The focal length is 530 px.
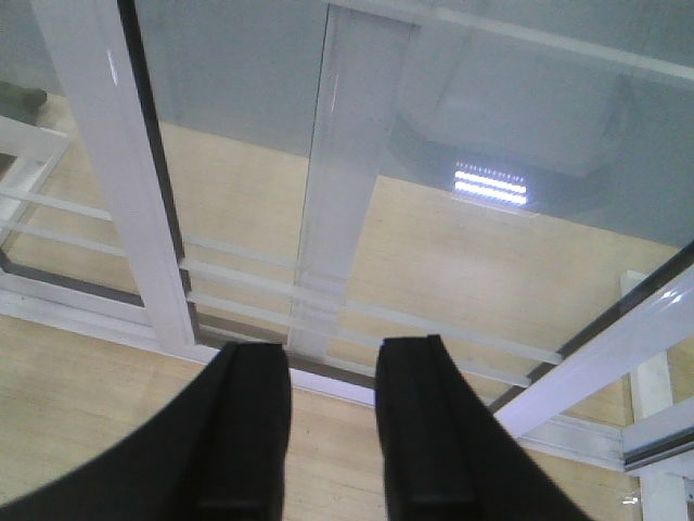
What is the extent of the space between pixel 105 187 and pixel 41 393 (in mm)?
528

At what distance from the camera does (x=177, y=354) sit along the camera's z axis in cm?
105.3

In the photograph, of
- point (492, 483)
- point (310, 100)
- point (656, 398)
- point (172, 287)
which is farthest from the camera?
point (656, 398)

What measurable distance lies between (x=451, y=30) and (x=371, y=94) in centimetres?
8.9

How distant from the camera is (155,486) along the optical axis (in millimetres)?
72

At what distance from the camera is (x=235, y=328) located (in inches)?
39.29

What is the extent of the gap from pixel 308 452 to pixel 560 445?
480 millimetres

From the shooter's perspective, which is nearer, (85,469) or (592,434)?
(85,469)

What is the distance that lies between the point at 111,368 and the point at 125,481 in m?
1.061

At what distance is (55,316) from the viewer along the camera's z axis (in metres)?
1.056

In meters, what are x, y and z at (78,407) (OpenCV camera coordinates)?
(-0.469, 0.309, 0.984)

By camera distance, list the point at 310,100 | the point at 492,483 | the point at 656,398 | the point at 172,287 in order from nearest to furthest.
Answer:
the point at 492,483 → the point at 310,100 → the point at 172,287 → the point at 656,398

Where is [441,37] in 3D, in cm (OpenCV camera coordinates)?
(7.9, -14.9, 40.2)

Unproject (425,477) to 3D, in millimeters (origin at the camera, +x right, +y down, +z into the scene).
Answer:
(13, 36, 81)

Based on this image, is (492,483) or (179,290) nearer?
(492,483)

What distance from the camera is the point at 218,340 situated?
102.2cm

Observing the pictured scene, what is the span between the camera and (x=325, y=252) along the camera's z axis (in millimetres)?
672

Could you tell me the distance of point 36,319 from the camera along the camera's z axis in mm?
1057

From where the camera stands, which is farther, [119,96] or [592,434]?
[592,434]

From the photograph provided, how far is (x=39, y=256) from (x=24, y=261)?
0.065 m

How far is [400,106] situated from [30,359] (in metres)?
0.911

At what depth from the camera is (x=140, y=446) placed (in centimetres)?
8.1

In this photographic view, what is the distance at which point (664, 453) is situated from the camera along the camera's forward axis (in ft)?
3.063
